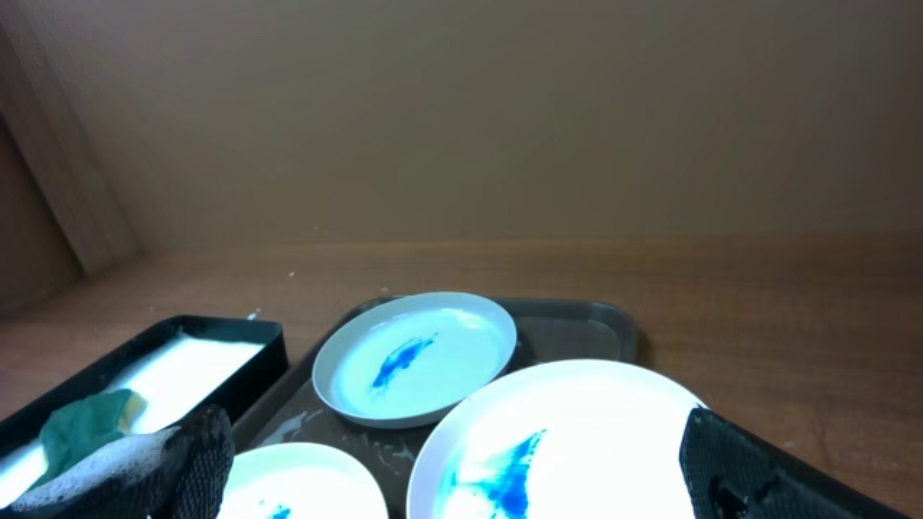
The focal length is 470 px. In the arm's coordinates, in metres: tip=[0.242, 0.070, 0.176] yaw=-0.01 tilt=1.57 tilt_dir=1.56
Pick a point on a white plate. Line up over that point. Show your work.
White plate: pixel (424, 348)
Where the gripper would land: below the image
Error right in the image ≈ -0.064 m
Error up in the image ≈ 0.297 m
Image right, in the arm's axes = (cos(yaw), sin(yaw)) = (cos(-0.01), sin(-0.01)) = (1.000, -0.010)
Image up, in the arm's axes = (-sin(yaw), cos(yaw)) = (0.010, 1.000)
Move = error right × image right + error up × image up = -0.064 × (1.000, -0.010) + 0.297 × (0.010, 1.000) = (-0.061, 0.298) m
Goal = tip + move = (0.242, 0.070) + (-0.061, 0.298) = (0.181, 0.368) m
Distance to move = √((-0.061)² + 0.298²) = 0.304 m
Lined up already (within 0.02 m)? 0.304 ≥ 0.02, so no
